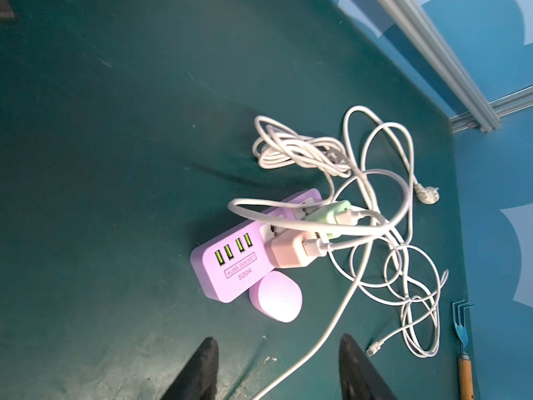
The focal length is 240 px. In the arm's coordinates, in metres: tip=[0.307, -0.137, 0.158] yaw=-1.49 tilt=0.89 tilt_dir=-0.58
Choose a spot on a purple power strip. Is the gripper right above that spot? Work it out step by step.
Purple power strip: pixel (231, 261)
Going straight down, the gripper lands at: (176, 294)
Gap right in the image ≈ 0.036 m
Gap up in the image ≈ 0.026 m
Image right, in the arm's axes = (cos(yaw), sin(yaw)) = (cos(-1.49), sin(-1.49)) = (0.081, -0.997)
Image up, in the arm's axes = (-sin(yaw), cos(yaw)) = (0.997, 0.081)
Move = gap right * image right + gap up * image up = 0.036 * (0.081, -0.997) + 0.026 * (0.997, 0.081) = (0.029, -0.034) m
New position = tip + move = (0.307, -0.137) + (0.029, -0.034) = (0.336, -0.171) m
Distance to move = sqrt(0.029^2 + (-0.034)^2) = 0.045 m
Lined up (within 0.02 m)? 0.045 >= 0.02, so no
